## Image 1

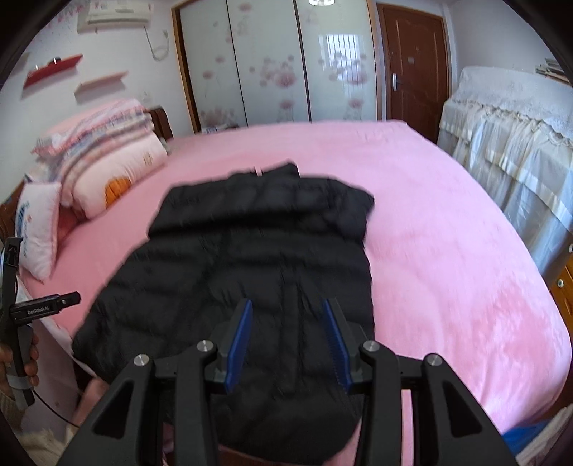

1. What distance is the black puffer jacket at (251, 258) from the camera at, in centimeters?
Roughly 32.4 cm from the viewpoint.
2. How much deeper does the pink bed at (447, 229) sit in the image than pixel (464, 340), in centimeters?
Roughly 16.0 cm farther from the camera.
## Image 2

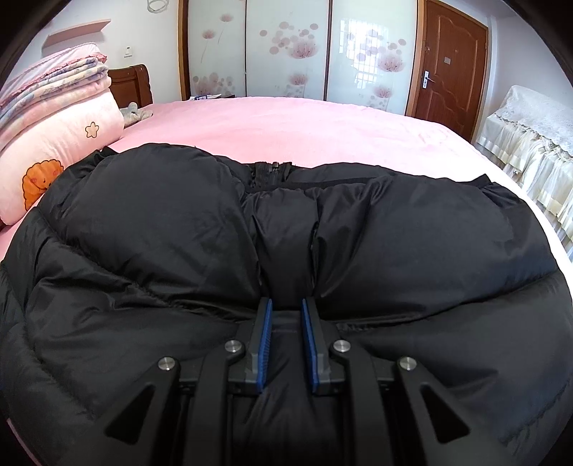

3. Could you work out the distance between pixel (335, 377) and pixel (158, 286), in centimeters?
10.3 cm
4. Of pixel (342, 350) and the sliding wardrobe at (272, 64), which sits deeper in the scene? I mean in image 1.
Probably the sliding wardrobe at (272, 64).
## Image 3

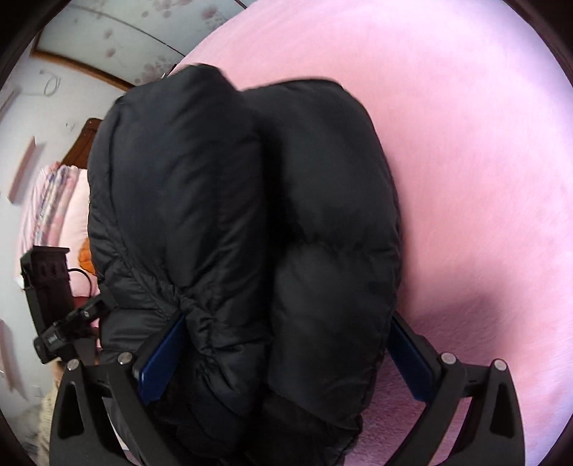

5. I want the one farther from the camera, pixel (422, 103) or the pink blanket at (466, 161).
Pixel (422, 103) sits farther back.
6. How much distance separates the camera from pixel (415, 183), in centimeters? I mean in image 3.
I'd estimate 12.6 cm.
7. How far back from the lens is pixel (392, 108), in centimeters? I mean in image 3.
About 13.9 cm from the camera.
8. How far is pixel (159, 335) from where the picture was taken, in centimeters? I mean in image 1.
I'd estimate 24.2 cm.
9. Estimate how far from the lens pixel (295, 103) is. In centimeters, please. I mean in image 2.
That's 83.9 cm.
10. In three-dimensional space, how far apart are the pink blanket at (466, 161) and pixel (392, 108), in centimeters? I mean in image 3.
Just about 7.5 cm.
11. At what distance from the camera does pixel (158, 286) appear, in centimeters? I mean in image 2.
That's 10.9 cm.
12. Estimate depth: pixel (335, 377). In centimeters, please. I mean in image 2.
6.7 cm.
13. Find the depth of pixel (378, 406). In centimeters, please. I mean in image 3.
Its depth is about 11.4 cm.
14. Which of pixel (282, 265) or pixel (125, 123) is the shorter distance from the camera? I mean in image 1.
Closer: pixel (282, 265)
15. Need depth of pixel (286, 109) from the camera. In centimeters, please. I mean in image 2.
About 70.1 cm.
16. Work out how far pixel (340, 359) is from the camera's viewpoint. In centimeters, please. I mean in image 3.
8.6 cm from the camera.
